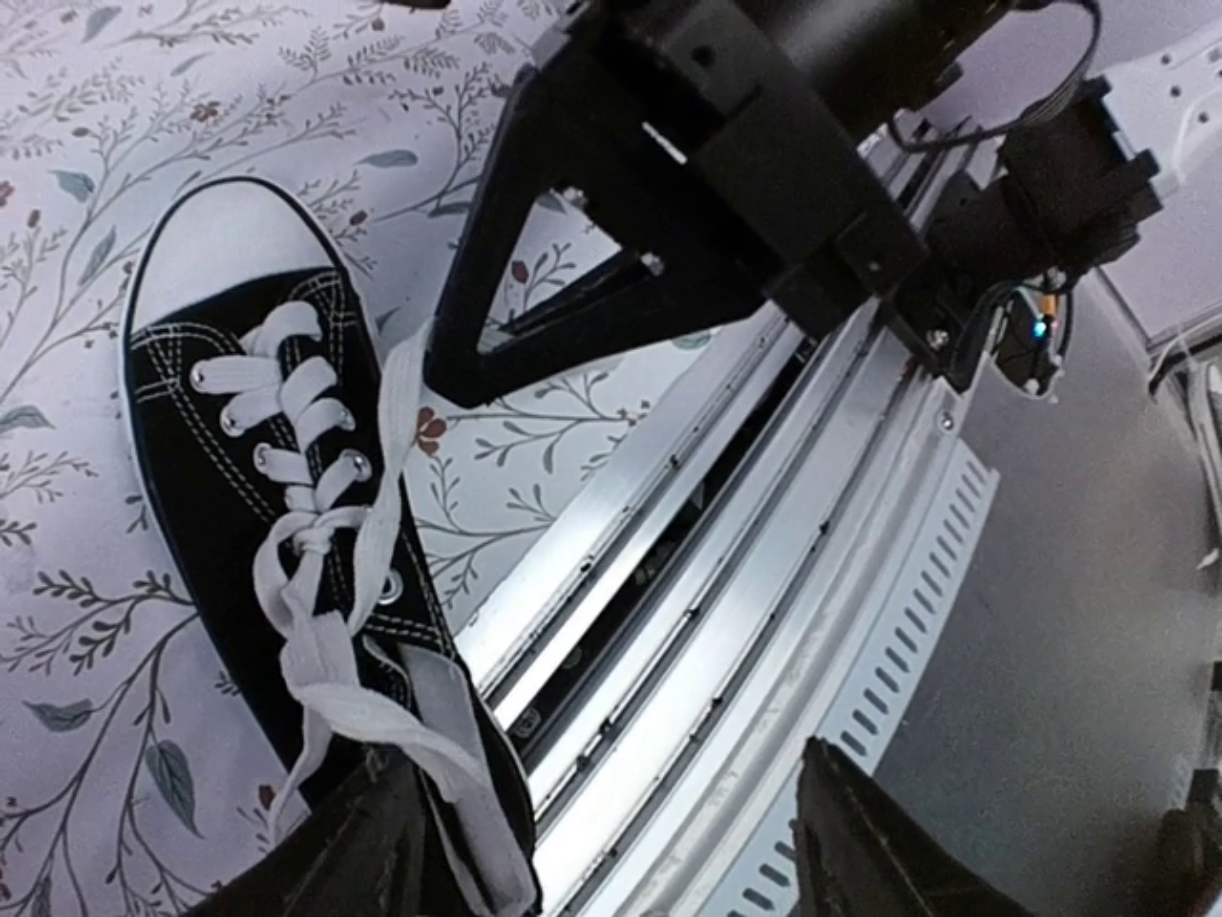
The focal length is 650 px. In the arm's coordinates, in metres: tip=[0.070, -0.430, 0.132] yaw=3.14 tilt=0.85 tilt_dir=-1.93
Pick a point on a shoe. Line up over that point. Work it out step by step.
Shoe: at (273, 440)
Spot straight below the gripper: (500, 733)
Offset right in the image ≈ -0.068 m
Offset up in the image ≈ 0.076 m
Image right, in the arm's axes = (cos(yaw), sin(yaw)) = (cos(3.14), sin(3.14)) = (-1.000, 0.002)
Image up, in the arm's axes = (-sin(yaw), cos(yaw)) = (-0.002, -1.000)
Move = offset right × image right + offset up × image up = -0.068 × (-1.000, 0.002) + 0.076 × (-0.002, -1.000) = (0.068, -0.076) m
Target = tip + move = (0.070, -0.430) + (0.068, -0.076) = (0.138, -0.506) m
Length of the move = √(0.068² + (-0.076)²) = 0.102 m
Already lined up (within 0.02 m)? 0.102 ≥ 0.02, so no
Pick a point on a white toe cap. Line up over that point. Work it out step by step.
White toe cap: at (235, 230)
Spot straight below the gripper: (500, 733)
Offset right in the image ≈ -0.096 m
Offset up in the image ≈ 0.143 m
Image right, in the arm's axes = (cos(yaw), sin(yaw)) = (cos(3.14), sin(3.14)) = (-1.000, 0.002)
Image up, in the arm's axes = (-sin(yaw), cos(yaw)) = (-0.002, -1.000)
Move = offset right × image right + offset up × image up = -0.096 × (-1.000, 0.002) + 0.143 × (-0.002, -1.000) = (0.096, -0.143) m
Target = tip + move = (0.070, -0.430) + (0.096, -0.143) = (0.166, -0.573) m
Length of the move = √(0.096² + (-0.143)²) = 0.172 m
Already lined up (within 0.02 m)? 0.172 ≥ 0.02, so no
